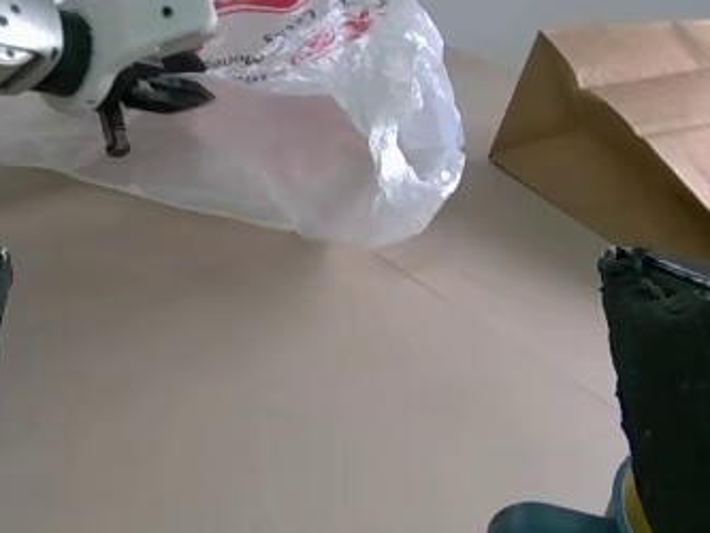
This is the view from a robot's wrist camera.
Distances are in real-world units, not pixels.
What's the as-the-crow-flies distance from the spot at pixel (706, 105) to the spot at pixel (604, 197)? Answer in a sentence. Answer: The actual distance between the spot at pixel (706, 105) and the spot at pixel (604, 197) is close to 81 mm.
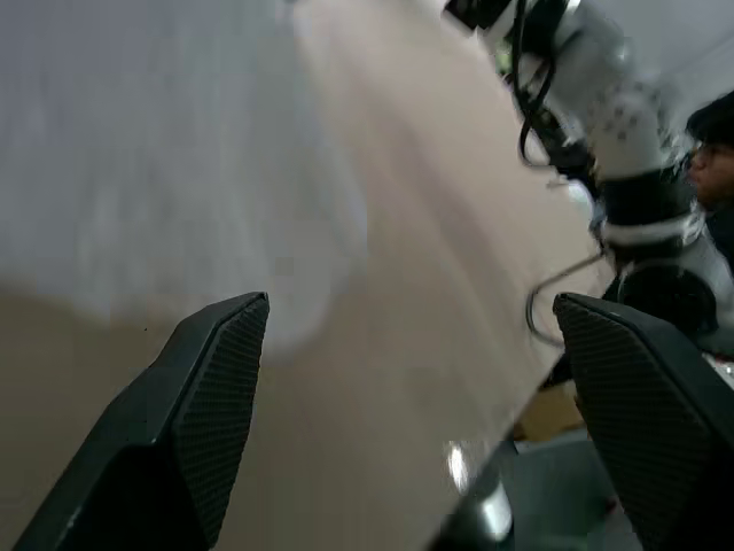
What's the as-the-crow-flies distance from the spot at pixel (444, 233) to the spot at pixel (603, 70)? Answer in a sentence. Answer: The actual distance between the spot at pixel (444, 233) and the spot at pixel (603, 70) is close to 146 mm.
